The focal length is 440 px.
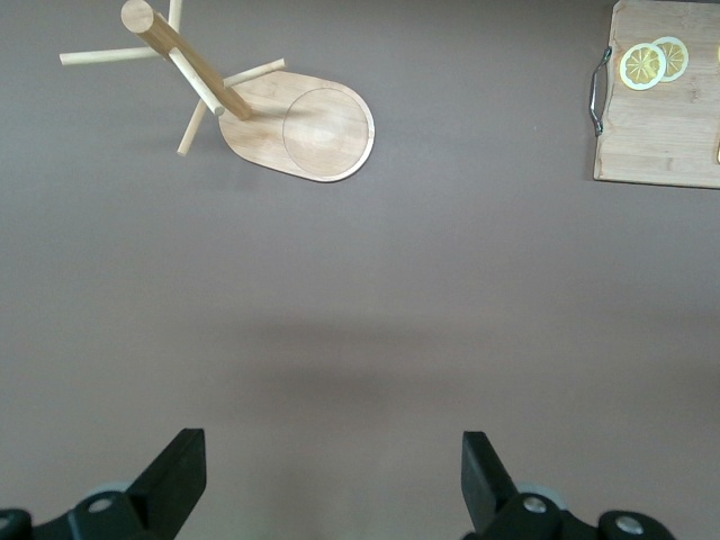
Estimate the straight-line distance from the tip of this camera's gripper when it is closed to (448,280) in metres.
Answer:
0.497

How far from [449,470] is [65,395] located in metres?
0.604

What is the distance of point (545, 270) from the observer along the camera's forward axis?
2.090 ft

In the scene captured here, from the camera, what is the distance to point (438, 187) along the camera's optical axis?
0.624 m

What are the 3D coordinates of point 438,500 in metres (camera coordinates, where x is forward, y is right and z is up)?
(0.682, 0.117, -0.355)

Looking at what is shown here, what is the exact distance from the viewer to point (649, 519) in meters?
0.097

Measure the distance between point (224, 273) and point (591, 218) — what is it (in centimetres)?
54.0

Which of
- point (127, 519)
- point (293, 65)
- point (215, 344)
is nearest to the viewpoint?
point (127, 519)

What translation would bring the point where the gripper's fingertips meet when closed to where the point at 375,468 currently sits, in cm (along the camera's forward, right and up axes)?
(51.2, 2.8, -24.0)

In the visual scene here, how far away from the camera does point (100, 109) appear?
61.3 cm

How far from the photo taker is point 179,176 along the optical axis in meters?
0.624

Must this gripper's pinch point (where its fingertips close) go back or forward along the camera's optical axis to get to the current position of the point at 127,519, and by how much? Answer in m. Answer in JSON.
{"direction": "back", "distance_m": 0.065}

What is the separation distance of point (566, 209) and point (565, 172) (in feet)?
0.173

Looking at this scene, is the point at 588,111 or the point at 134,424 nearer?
the point at 588,111

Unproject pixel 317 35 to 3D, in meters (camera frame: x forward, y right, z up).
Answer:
(0.600, -0.063, 0.331)

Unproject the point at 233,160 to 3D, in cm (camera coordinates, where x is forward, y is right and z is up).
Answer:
(62.1, -18.6, 16.3)

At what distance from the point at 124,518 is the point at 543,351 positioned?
2.114ft

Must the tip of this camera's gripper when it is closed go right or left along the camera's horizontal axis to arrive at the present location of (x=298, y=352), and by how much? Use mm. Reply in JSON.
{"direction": "left", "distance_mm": 87}

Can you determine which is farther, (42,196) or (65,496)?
(65,496)

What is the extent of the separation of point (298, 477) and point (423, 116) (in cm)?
57.5

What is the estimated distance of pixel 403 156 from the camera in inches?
24.37

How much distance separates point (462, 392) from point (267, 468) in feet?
1.071

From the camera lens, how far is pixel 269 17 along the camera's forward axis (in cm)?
59.7

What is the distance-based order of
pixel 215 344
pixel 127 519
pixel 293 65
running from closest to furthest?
pixel 127 519 → pixel 293 65 → pixel 215 344

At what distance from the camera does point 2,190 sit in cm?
62.8

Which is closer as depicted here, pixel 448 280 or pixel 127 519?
pixel 127 519

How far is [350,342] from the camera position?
2.140 ft
